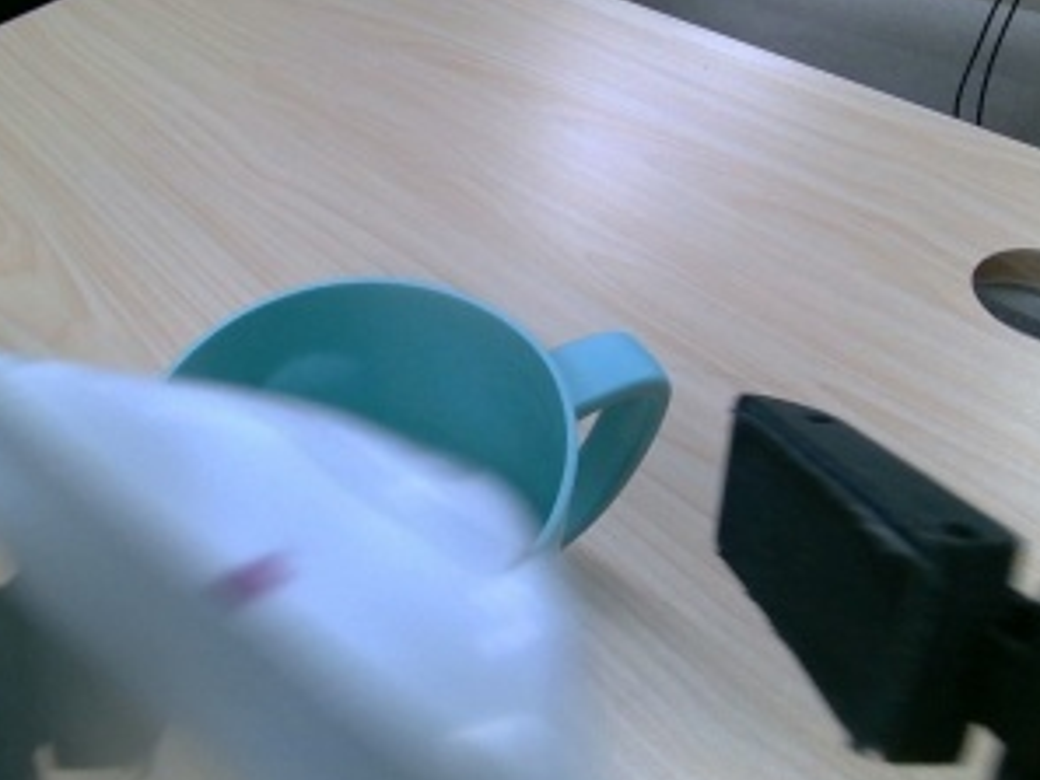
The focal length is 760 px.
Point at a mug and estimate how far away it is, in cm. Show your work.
Location: (390, 351)
Endpoints: (276, 297), (634, 465)
Span in the image = sqrt((634 - 276)^2 + (465 - 297)^2) = 395 px
Real span ≈ 9.5 cm
Depth = focal length * real span / span in the image = 760 * 9.5 / 395 = 18.3 cm
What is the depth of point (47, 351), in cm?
30.8
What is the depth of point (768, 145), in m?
0.34
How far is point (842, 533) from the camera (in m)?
0.08
